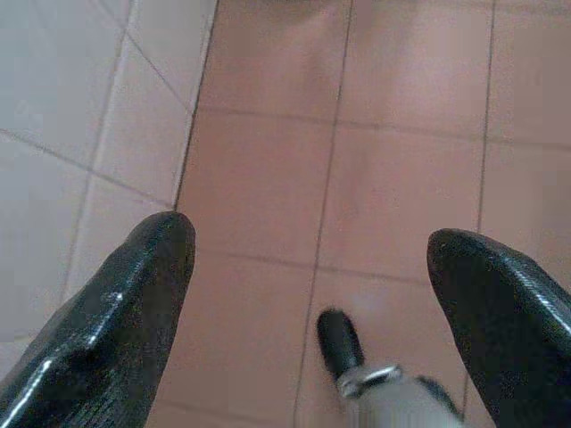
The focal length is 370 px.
Input: Tell me the distance from the viewpoint to the point at 359,326. Answer in centimetres. Roughly is fine.
Output: 66 cm
Input: Out of the point at 28,177 and the point at 478,143, which is closer in?
Output: The point at 28,177
Input: From where the camera is, is the point at 360,168 the more distant one compared to the point at 515,317? Answer yes or no.
Output: Yes
Input: From the camera's point of view, how much farther is the point at 82,217 than the point at 19,263? Answer in centimetres. Roughly is fine.
Output: 8 cm
